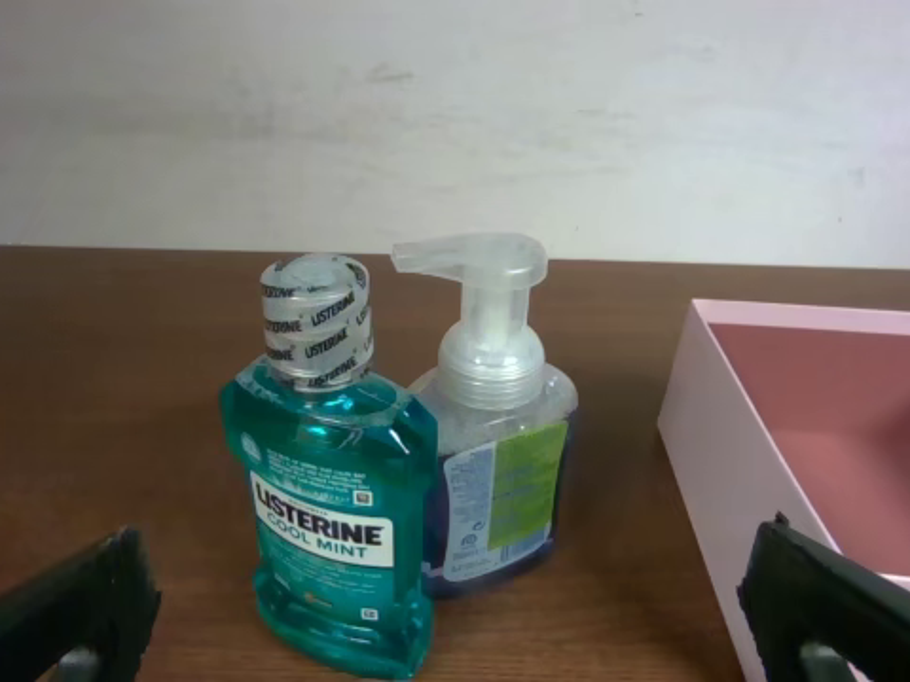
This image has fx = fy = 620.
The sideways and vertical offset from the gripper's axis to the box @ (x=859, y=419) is 25.5cm right and 14.1cm down.
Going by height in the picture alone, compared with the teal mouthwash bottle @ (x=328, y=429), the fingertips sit lower.
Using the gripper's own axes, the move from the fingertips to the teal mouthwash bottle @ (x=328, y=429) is 3.7cm left, 3.3cm down and 8.5cm forward.
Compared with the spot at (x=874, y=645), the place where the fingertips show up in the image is higher.
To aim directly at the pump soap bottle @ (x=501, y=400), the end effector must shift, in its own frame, down.
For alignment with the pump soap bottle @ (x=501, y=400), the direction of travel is right.
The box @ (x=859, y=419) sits 38.6cm from the gripper's fingertips.
